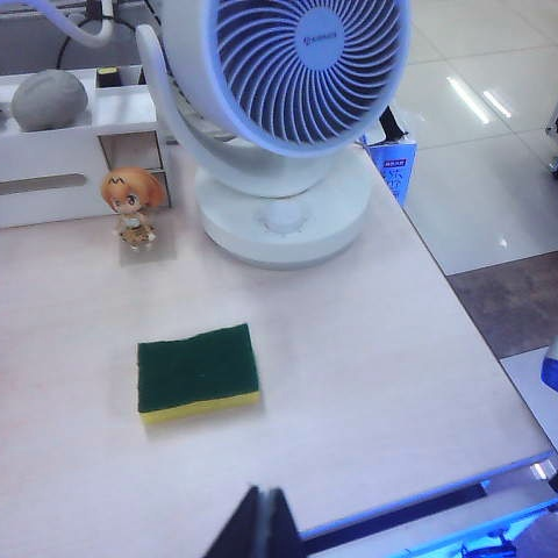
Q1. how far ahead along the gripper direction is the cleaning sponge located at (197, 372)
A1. 30.3 cm

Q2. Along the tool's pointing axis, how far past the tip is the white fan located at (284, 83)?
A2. 39.5 cm

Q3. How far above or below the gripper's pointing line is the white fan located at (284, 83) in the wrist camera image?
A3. 1.0 cm up

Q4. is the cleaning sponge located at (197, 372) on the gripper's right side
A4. nope

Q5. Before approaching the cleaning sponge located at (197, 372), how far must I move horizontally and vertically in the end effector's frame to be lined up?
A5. 10.0 cm left, 21.8 cm down

